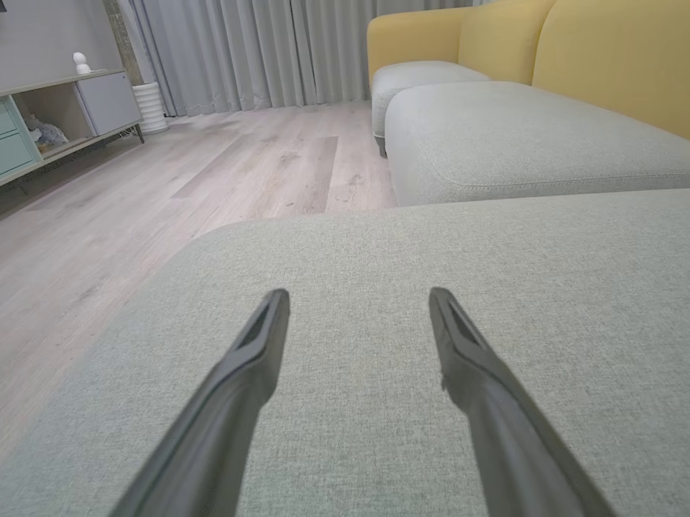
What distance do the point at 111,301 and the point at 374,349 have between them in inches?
38.80

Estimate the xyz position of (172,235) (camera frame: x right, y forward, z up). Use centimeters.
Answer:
(-61.4, 127.3, 8.0)

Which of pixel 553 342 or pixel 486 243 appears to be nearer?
pixel 553 342

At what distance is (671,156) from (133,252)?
4.693ft

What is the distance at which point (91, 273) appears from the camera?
110.9cm

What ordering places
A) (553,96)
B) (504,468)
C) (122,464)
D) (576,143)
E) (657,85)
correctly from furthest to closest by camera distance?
(553,96), (657,85), (576,143), (122,464), (504,468)

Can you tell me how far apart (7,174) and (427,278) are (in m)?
2.11

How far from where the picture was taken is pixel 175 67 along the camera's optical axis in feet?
10.98

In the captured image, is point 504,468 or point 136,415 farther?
point 136,415

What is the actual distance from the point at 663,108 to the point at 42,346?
1572mm

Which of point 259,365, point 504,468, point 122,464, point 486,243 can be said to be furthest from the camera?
point 486,243

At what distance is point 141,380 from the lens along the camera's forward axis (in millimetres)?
245

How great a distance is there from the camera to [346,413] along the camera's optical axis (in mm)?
197

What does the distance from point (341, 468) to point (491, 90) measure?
126.8 cm

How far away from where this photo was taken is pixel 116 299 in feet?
3.17

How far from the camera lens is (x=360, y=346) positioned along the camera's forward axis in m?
0.24

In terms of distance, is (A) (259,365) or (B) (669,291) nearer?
(A) (259,365)

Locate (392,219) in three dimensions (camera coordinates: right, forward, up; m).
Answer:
(0.055, 0.413, 0.046)

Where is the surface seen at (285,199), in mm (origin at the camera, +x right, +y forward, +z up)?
(-243, 1474, 244)

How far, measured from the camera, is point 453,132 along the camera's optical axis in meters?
0.78

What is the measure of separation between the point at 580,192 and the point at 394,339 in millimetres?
512

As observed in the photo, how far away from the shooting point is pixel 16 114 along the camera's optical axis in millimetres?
1644

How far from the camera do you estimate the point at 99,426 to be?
218mm
